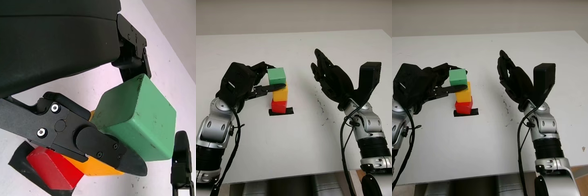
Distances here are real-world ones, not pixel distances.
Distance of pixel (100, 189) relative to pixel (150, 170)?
0.137m.
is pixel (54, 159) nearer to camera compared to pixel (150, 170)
Yes.
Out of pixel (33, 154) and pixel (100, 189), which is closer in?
Pixel (33, 154).
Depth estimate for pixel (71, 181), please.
0.176m.
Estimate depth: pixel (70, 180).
0.175m.
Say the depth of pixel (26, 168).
0.203m.
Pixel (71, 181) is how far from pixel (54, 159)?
0.029m.
